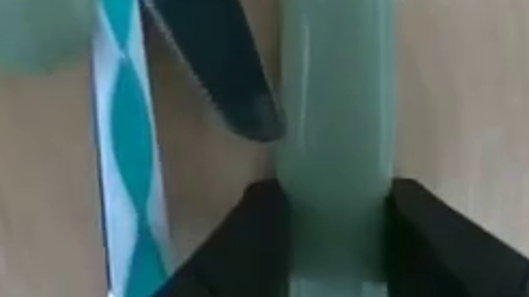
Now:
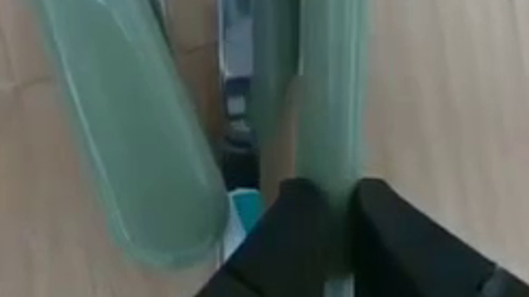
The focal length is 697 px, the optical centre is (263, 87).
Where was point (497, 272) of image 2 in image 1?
on the gripper
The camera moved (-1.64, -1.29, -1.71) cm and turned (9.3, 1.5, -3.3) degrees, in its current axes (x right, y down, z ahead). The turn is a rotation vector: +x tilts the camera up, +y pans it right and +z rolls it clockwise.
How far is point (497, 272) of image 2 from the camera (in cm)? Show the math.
Same point in image 1: it moves with the camera, so can't triangulate
Depth ≈ 7.3 cm
